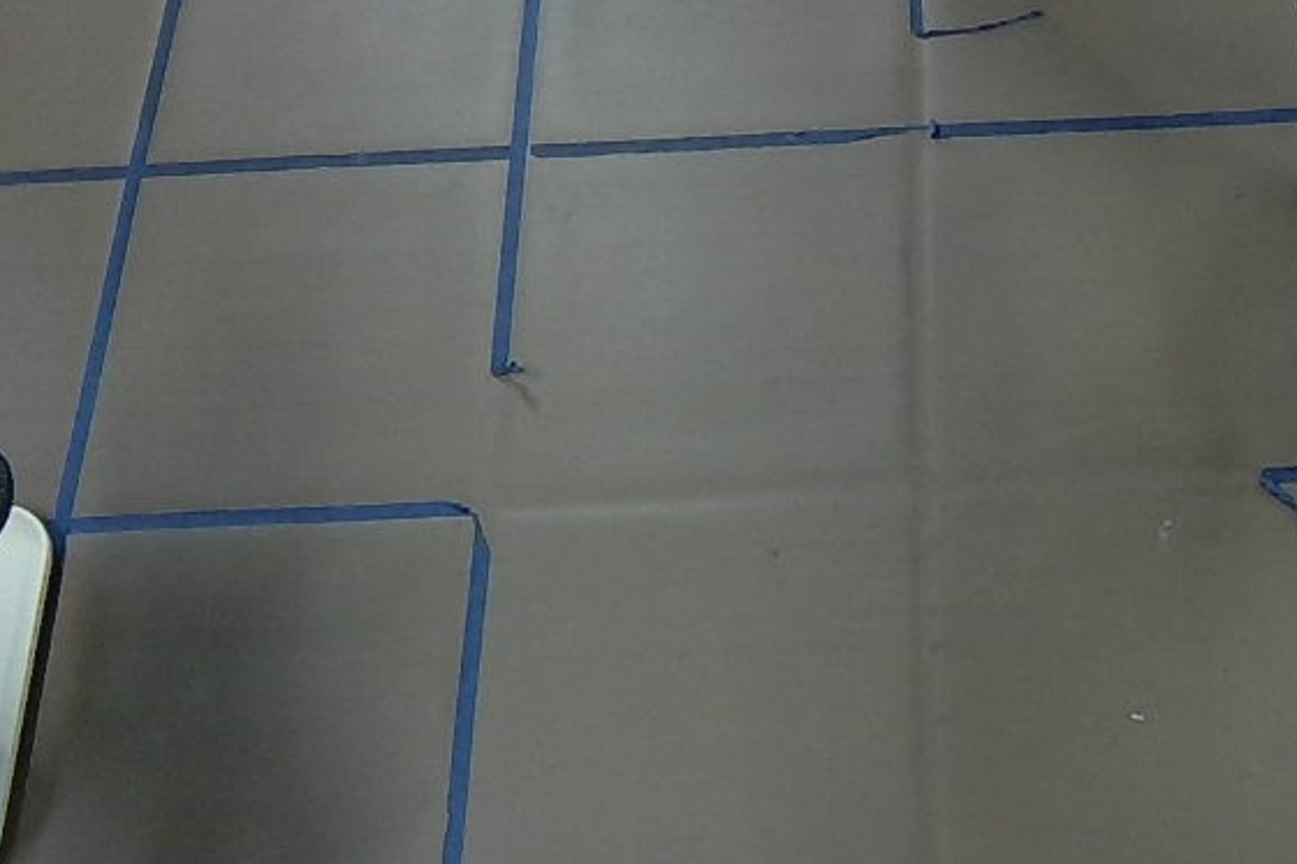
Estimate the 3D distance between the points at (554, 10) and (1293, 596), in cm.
59.5
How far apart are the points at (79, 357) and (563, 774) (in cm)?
40.0
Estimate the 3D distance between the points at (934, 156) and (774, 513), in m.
0.253
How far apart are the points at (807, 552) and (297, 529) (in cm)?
28.5
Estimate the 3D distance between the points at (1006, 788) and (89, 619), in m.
0.503
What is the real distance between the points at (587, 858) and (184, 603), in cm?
27.2
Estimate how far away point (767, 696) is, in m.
0.839
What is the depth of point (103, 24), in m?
1.053
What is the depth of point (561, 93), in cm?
100.4
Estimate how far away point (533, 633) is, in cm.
86.6
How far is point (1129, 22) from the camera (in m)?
1.007
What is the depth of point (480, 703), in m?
0.846
